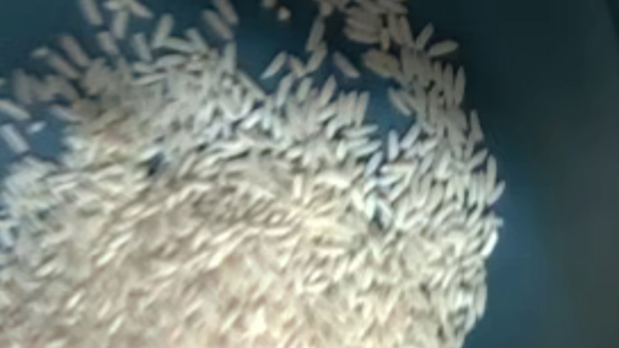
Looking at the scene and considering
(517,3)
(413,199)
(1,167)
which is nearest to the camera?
(517,3)

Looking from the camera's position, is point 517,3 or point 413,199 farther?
point 413,199

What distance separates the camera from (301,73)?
0.146 metres

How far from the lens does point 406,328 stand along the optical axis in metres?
0.149

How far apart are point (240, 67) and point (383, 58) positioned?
1.10 inches

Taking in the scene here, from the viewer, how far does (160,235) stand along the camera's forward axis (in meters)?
0.158

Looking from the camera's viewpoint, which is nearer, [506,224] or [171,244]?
[506,224]

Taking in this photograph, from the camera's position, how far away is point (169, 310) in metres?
0.160

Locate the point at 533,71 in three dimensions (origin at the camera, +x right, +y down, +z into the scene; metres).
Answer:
(0.038, -0.018, 0.123)

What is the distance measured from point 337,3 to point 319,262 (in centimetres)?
5.0

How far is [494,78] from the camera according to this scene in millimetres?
131

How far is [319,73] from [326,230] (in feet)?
0.101

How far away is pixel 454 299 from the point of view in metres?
0.146

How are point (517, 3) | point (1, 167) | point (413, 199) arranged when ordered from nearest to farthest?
point (517, 3), point (413, 199), point (1, 167)

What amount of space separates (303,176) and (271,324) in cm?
3.2

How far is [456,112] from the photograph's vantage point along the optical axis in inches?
5.49

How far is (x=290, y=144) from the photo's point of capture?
0.488ft

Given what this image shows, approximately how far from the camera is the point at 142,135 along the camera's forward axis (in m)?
0.156

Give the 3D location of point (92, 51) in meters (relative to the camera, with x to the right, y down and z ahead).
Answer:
(-0.041, -0.023, 0.155)

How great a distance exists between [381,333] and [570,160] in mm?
56

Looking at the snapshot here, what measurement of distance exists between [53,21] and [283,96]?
4.6cm

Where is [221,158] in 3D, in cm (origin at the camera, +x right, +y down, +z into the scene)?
(-1.7, -0.3, 15.3)

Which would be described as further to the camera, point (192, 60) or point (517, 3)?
point (192, 60)
